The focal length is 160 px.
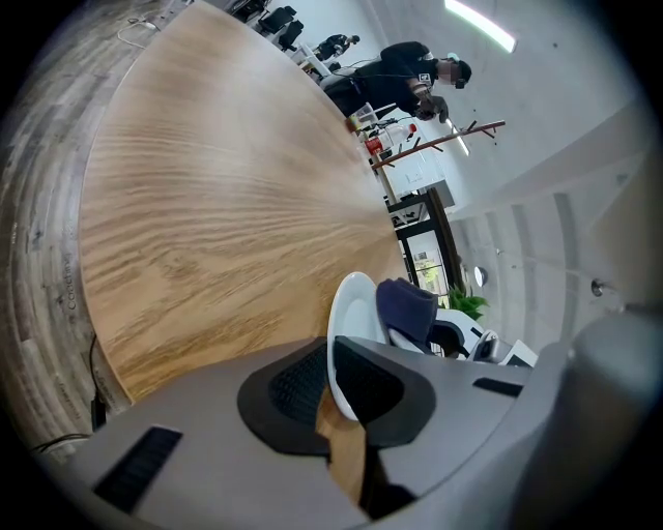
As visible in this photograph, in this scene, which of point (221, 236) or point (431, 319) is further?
point (431, 319)

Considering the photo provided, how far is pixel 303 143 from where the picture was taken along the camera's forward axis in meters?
0.169

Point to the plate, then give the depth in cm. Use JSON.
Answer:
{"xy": [347, 312], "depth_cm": 14.7}

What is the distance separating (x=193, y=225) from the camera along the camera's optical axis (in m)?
0.059

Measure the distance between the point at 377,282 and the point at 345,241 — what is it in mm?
111

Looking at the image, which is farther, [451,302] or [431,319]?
[451,302]

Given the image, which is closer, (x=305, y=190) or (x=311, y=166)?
(x=305, y=190)

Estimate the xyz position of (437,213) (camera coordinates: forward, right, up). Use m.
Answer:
(0.679, 0.538, 0.249)

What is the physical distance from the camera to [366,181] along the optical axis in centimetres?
42.6

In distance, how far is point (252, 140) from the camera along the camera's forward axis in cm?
10.0

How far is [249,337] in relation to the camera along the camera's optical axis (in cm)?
7.1

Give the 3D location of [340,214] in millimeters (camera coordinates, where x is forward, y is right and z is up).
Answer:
(206, 13, 65)

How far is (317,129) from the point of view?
0.226 m

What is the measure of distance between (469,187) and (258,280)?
18.455 ft

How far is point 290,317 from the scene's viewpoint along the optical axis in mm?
98

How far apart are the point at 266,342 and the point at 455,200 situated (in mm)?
5460

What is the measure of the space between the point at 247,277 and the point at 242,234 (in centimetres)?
2.5

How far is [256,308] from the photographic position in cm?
7.9
